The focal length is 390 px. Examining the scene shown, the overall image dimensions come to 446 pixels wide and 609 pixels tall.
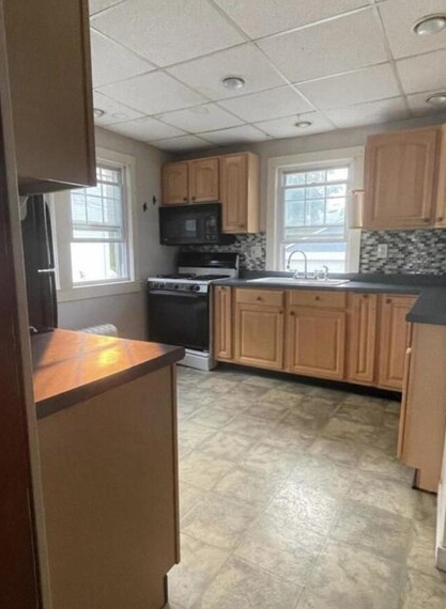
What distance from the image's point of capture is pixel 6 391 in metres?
0.64

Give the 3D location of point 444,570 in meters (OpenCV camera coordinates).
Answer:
(0.86, 1.04, 1.49)

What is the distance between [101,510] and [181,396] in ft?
7.35

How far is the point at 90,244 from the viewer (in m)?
3.66

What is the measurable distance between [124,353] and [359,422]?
85.9 inches

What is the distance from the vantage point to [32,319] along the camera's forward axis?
1.56 meters

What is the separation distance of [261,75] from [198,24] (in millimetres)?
666

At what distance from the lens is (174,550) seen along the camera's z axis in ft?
4.44

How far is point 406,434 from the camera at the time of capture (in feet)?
6.61

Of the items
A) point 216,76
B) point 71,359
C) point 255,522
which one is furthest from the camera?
point 216,76

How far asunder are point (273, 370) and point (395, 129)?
242 centimetres

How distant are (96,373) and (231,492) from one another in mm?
1327

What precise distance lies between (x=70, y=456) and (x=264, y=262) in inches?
136

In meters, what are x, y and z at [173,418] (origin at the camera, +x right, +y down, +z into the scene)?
(-0.17, 0.38, 1.28)

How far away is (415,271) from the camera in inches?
136

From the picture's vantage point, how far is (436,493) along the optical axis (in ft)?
6.49

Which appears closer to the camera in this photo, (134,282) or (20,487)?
(20,487)

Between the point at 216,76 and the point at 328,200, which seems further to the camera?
the point at 328,200

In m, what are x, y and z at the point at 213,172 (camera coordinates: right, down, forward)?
(-0.10, -1.37, 4.04)

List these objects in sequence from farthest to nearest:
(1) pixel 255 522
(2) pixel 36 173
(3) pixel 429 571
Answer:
(1) pixel 255 522
(3) pixel 429 571
(2) pixel 36 173

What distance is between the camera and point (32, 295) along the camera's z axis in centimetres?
151

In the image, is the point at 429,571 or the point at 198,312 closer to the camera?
the point at 429,571

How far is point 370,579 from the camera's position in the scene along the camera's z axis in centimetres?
145
